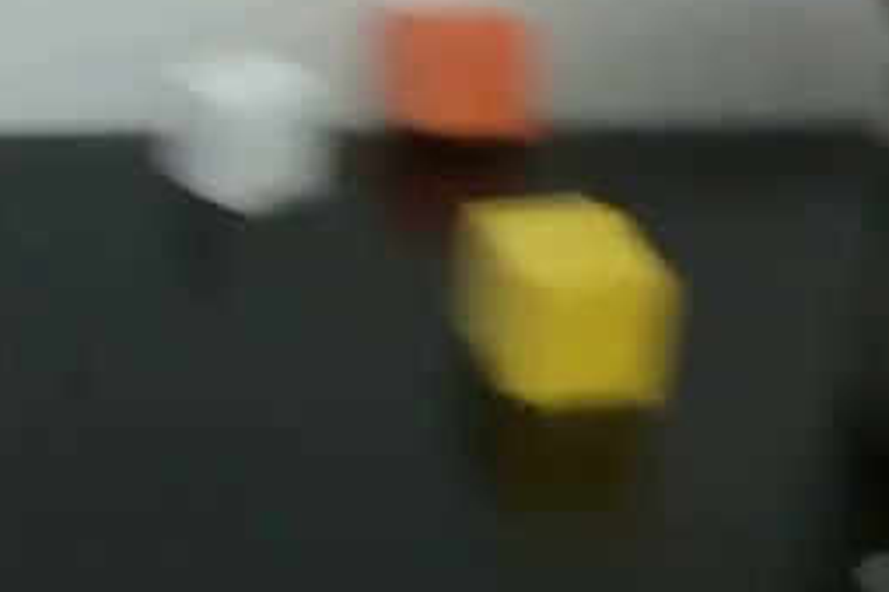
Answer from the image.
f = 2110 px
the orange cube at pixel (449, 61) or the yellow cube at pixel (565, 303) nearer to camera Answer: the yellow cube
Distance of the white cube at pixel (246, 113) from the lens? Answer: about 61.9 cm
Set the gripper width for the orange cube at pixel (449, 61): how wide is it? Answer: about 4.8 cm
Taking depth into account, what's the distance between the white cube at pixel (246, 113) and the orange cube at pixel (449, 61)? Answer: about 8.5 cm
